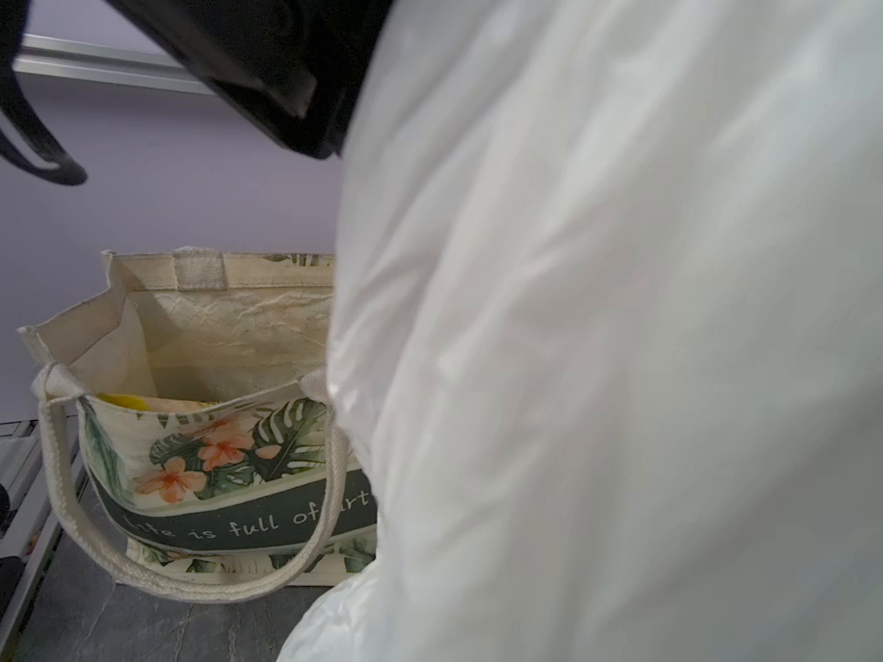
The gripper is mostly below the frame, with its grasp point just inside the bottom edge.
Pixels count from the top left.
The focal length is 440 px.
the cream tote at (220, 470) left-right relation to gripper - left
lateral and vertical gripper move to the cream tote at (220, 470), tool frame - 6.0 in left and 4.1 in down
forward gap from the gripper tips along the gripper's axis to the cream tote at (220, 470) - 7.1 in
